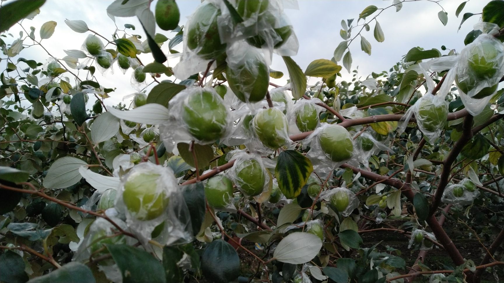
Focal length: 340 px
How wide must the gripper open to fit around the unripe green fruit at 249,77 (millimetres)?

50 mm

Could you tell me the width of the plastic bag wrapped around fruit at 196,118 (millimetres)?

79 mm

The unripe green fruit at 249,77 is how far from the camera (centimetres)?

38.7 cm

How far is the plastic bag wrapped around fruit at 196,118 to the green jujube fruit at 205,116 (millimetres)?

10 mm

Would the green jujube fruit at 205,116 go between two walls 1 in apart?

no

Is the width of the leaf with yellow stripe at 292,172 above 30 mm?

yes

